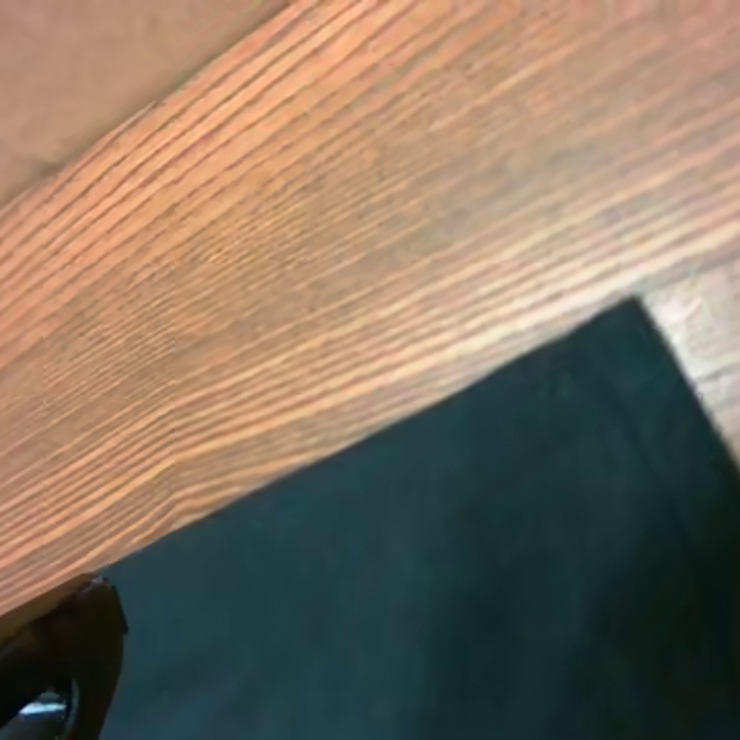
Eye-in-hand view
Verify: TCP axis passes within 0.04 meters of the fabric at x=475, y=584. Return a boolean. False
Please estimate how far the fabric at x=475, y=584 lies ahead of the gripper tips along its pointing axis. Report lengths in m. 0.089
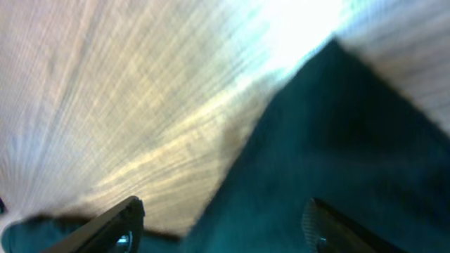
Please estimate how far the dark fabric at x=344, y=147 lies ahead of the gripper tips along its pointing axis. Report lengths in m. 0.029
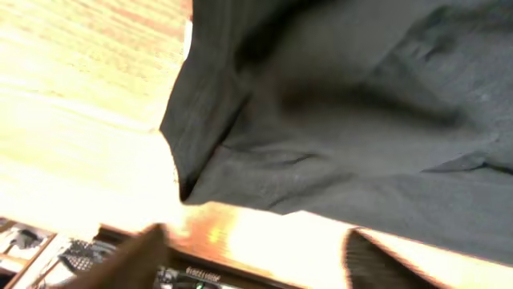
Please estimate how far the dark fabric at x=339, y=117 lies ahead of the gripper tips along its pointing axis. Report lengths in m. 0.115
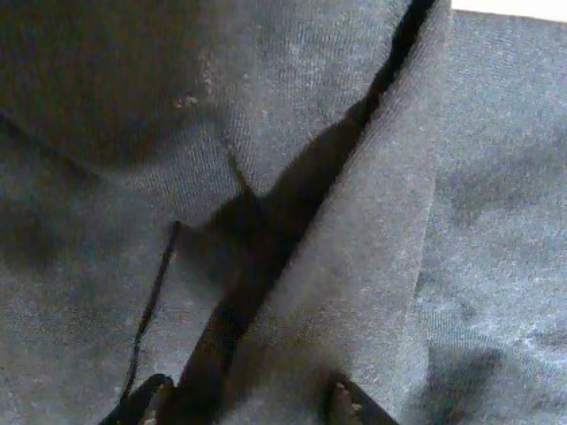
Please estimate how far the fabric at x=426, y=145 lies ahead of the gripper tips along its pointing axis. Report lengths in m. 0.030
